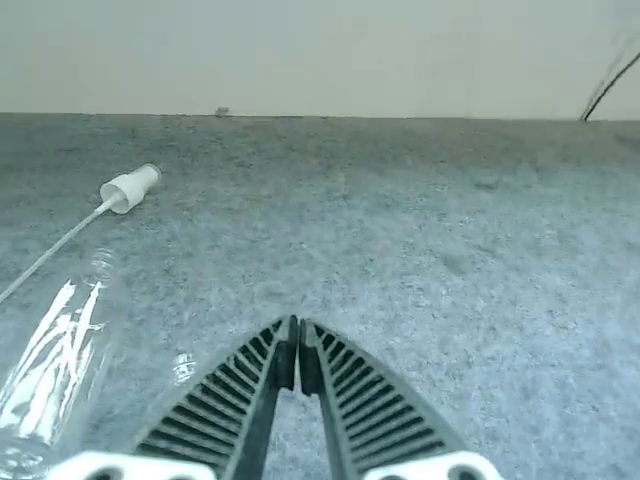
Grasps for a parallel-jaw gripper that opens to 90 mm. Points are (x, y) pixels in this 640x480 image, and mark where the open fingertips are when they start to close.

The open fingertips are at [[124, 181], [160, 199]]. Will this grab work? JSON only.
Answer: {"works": true}

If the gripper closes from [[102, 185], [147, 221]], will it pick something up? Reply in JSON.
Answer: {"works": true}

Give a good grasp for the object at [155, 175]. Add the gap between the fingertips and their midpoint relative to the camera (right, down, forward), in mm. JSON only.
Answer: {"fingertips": [[98, 192], [144, 214]], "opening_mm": 43, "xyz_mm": [-145, -26, 311]}

